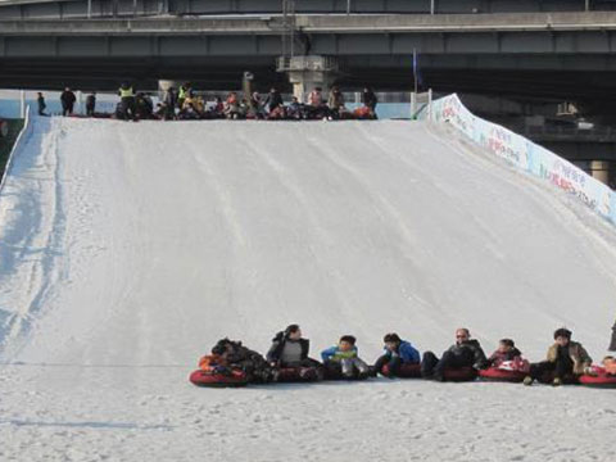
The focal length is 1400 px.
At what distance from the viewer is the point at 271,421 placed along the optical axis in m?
13.8

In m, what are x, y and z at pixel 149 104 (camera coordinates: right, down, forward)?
(-4.67, -3.72, 41.34)

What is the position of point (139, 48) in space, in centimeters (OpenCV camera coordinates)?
(-795, -862, 6613)

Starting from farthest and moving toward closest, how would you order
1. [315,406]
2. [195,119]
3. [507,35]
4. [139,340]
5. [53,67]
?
[53,67] > [507,35] > [195,119] > [139,340] > [315,406]

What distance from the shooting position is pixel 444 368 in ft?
54.9

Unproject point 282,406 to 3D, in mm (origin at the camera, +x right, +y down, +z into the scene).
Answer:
(-263, 1841, 14756)

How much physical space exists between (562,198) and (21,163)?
41.1 feet

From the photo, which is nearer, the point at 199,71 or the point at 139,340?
the point at 139,340

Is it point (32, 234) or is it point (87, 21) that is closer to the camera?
point (32, 234)

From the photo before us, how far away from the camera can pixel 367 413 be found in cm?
1437

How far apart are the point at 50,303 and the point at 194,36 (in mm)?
44862

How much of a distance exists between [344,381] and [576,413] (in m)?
3.26

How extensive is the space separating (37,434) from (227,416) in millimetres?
2061

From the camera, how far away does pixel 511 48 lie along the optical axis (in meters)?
62.8

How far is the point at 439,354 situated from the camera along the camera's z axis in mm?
19014

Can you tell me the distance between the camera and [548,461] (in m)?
12.3

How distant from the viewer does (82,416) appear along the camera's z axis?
1373 cm

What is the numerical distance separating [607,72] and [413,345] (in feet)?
156

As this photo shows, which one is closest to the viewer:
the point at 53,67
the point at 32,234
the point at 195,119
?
the point at 32,234

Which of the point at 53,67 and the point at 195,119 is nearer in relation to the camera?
the point at 195,119

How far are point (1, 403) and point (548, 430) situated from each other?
18.0 ft

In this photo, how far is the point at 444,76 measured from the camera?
7562 centimetres

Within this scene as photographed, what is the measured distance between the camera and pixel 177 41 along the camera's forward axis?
2592 inches
